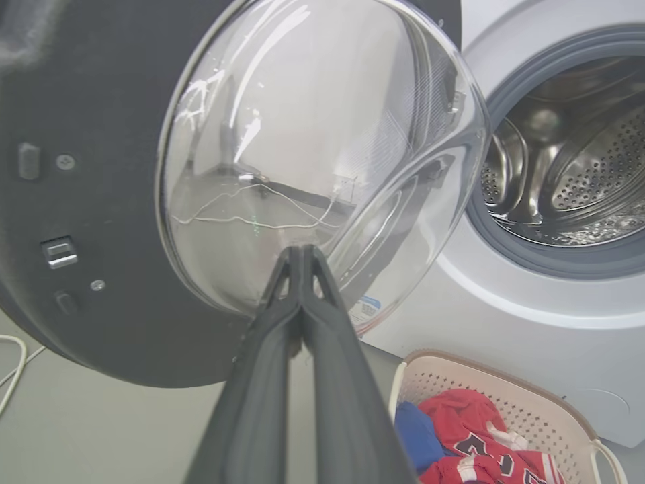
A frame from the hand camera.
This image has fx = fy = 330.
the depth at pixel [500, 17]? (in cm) About 38.7 cm
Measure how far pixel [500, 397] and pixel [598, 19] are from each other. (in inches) About 22.2 in
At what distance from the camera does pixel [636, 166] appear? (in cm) About 66.9 cm
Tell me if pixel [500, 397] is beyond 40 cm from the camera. Yes
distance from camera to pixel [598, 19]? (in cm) About 36.5 cm
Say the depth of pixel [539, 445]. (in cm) About 54.9 cm
